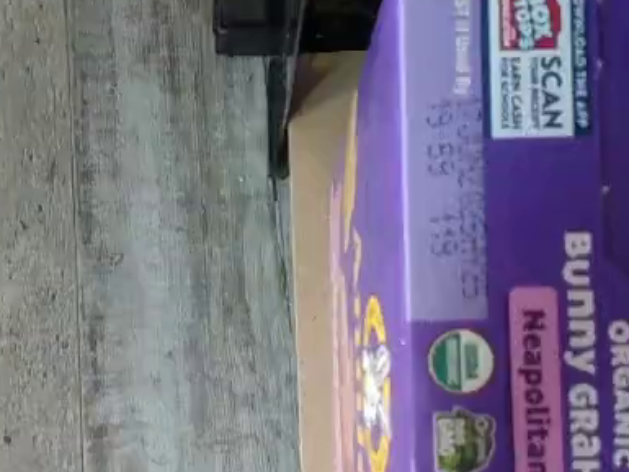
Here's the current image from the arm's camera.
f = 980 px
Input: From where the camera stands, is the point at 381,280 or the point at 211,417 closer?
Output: Looks like the point at 381,280.
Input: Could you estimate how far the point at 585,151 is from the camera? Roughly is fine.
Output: About 6 inches from the camera.
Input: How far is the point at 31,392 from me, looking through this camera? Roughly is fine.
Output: 16 inches, roughly.
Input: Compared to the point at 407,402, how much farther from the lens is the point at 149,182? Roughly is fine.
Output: 11 inches farther.
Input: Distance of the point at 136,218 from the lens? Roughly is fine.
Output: The depth is 17 inches.
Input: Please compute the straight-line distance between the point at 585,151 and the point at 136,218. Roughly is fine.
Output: 12 inches or so.
